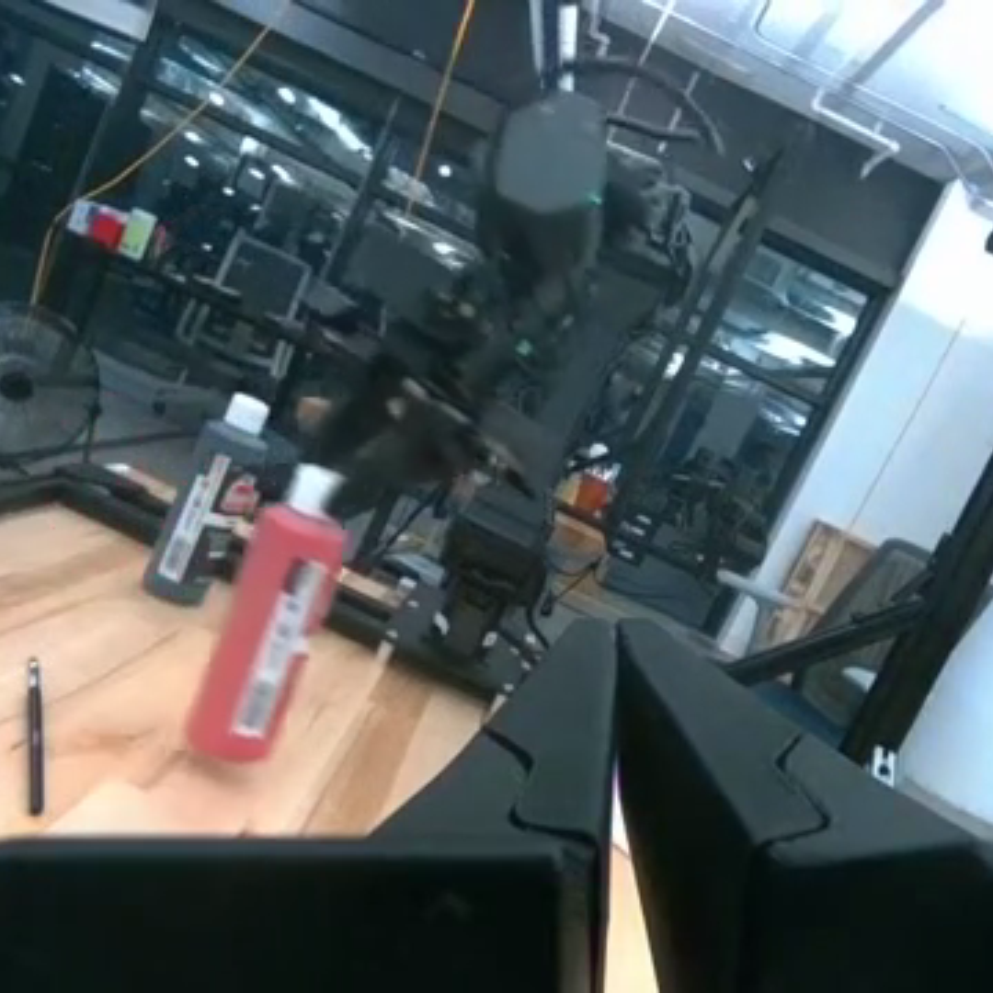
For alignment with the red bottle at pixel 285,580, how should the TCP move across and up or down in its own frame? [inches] Go 5.8 inches left and 5.5 inches down.
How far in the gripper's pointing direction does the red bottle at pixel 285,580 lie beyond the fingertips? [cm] Something like 32.4 centimeters.
